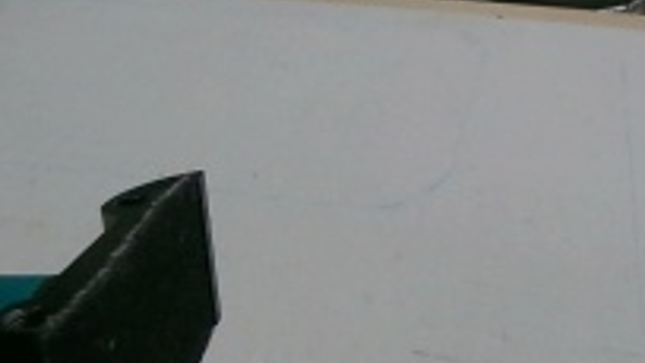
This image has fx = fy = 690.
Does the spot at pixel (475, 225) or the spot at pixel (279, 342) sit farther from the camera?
The spot at pixel (475, 225) is further away.
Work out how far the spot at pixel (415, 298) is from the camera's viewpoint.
I'd say 21.8cm.
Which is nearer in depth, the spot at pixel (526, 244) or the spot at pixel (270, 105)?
The spot at pixel (526, 244) sits closer.
